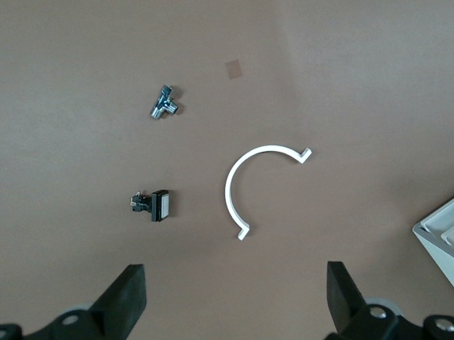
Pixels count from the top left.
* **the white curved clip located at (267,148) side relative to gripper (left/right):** right
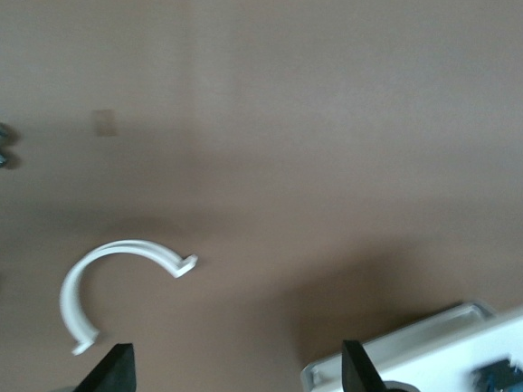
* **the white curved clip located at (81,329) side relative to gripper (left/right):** left
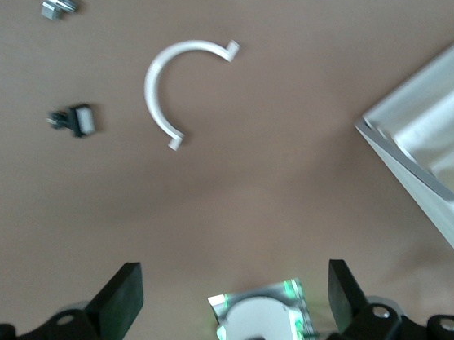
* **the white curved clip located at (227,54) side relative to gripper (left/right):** left
